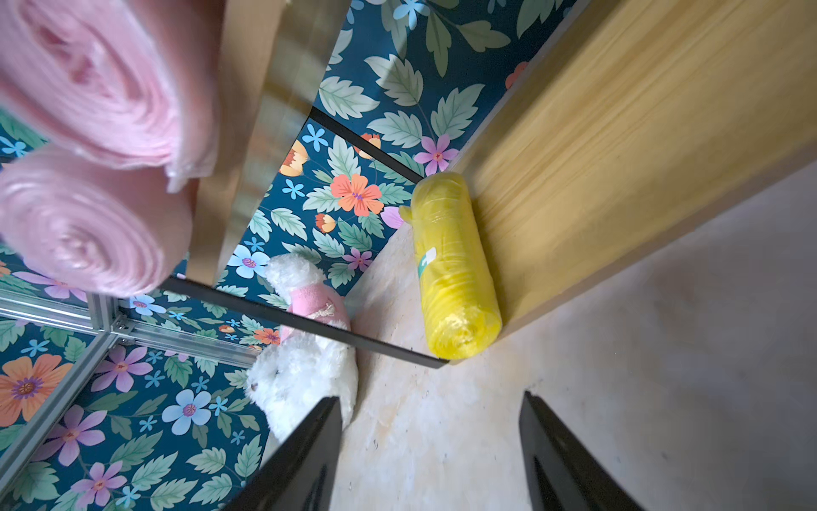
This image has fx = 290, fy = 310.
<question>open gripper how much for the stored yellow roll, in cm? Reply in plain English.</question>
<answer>Width-wise, the stored yellow roll comes in at 4.6 centimetres.</answer>
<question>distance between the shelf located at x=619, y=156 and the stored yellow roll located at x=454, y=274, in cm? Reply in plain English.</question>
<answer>The stored yellow roll lies at a distance from the shelf of about 10.8 centimetres.</answer>
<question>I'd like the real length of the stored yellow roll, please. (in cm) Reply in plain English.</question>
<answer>In the real world, the longest dimension of the stored yellow roll is about 13.9 centimetres.</answer>
